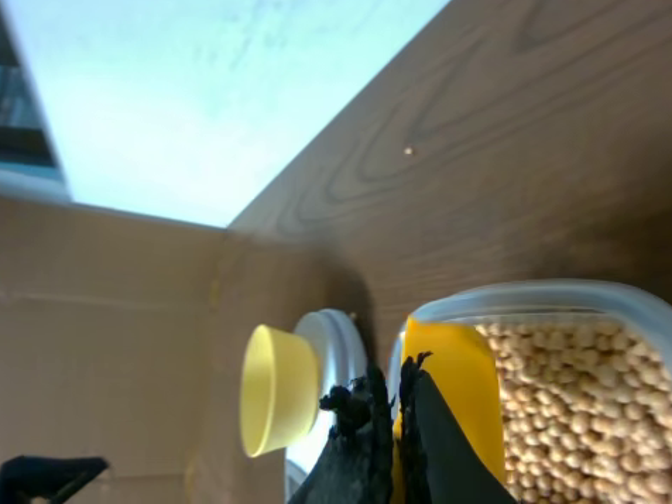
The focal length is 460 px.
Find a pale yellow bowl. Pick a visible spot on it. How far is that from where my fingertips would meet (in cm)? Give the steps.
Where the fingertips would meet: at (380, 415), depth ≈ 9.5 cm
Pale yellow bowl: at (280, 374), depth ≈ 39.0 cm
Ahead = object depth - fingertip depth = 39.0 - 9.5 = 29.5 cm
Right of the fingertips ≈ -8.6 cm
Down from the fingertips ≈ 7.4 cm
Distance = √(ahead² + right² + down²) = √(29.5² + (-8.6)² + 7.4²) = 31.6 cm
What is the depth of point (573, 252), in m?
0.247
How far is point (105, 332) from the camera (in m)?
1.047
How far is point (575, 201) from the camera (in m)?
0.251
